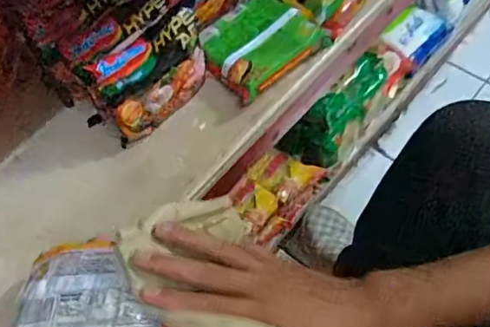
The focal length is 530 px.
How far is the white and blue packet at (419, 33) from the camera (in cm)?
109.0
